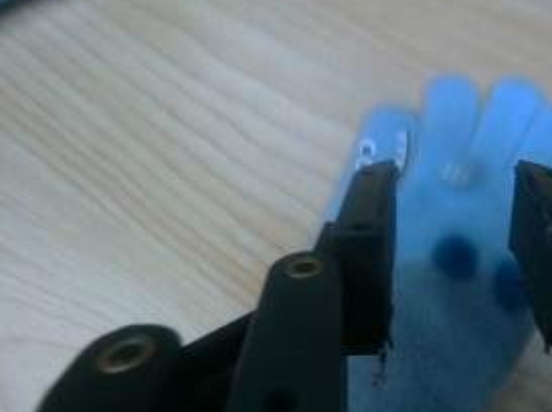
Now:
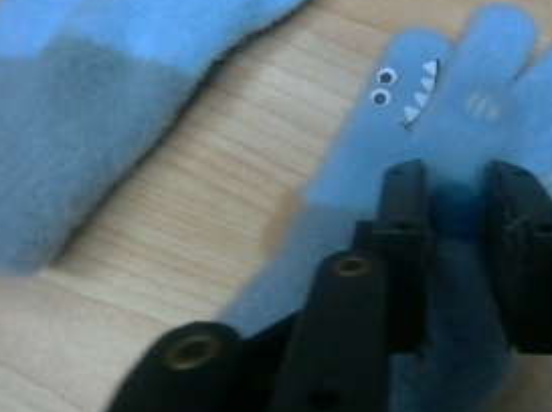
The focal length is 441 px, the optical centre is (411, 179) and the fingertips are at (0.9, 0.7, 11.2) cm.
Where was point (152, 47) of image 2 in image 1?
out of view
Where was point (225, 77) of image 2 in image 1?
[4, 18]
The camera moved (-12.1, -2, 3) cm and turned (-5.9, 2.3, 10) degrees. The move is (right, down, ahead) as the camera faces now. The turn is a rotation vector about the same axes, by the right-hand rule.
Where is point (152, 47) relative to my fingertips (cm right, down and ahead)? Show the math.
Match in image 1: out of view, so can't triangulate
Estimated depth: about 11.8 cm
Right of the camera = (x - centre x) * depth / focal length = (152 - 411) * 11.8 / 441 = -6.9 cm
Down from the camera = (y - centre y) * depth / focal length = (47 - 179) * 11.8 / 441 = -3.5 cm
From the fingertips = (right, down, depth) - fingertips = (-6.9, -3.5, 11.8) - (0.9, 0.7, 11.2) = (-7.8, -4.2, 0.6) cm
Between the fingers? no
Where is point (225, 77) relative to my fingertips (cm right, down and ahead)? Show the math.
Match in image 1: (4, 18)
Lens distortion: small
With the camera's turn undone = (4, 18) rotated by (5.9, -2.3, -10) degrees = (-74, 39)
Shift in x = -74 - 225 = -299 px
Pixels from centre = -74 - 411 = -485 px
Depth = (focal length * move right - pixels from centre * move ahead) / shift = (441 * (-12.1) - (-485) * 3) / (-299) = (-5336.1 - (-1455)) / (-299) = -3881.1 / (-299) = 13.0 cm
Right of the camera = (x - centre x) * depth / focal length = (225 - 411) * 13.0 / 441 = -5.5 cm
Down from the camera = (y - centre y) * depth / focal length = (77 - 179) * 13.0 / 441 = -3.0 cm
From the fingertips = (right, down, depth) - fingertips = (-5.5, -3.0, 13.0) - (0.9, 0.7, 11.2) = (-6.4, -3.7, 1.8) cm
Between the fingers? no
